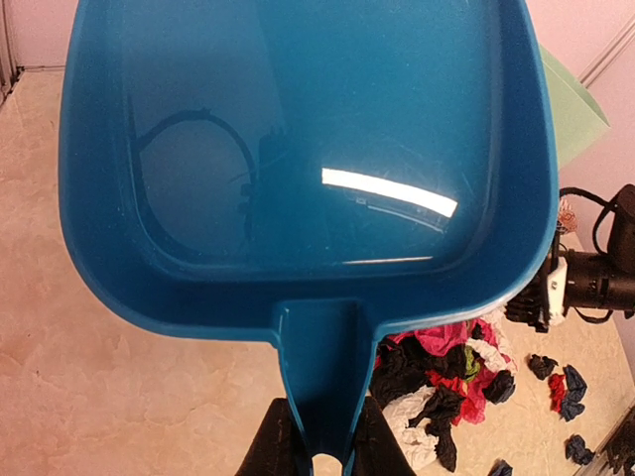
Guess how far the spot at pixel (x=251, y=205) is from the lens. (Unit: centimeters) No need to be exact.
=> About 9 cm.
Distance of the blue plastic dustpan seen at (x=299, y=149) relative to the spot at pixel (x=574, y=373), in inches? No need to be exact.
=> About 23 in.
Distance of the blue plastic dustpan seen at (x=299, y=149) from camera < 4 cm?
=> no
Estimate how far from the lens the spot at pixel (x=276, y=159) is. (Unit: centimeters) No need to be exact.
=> Close to 8 cm.
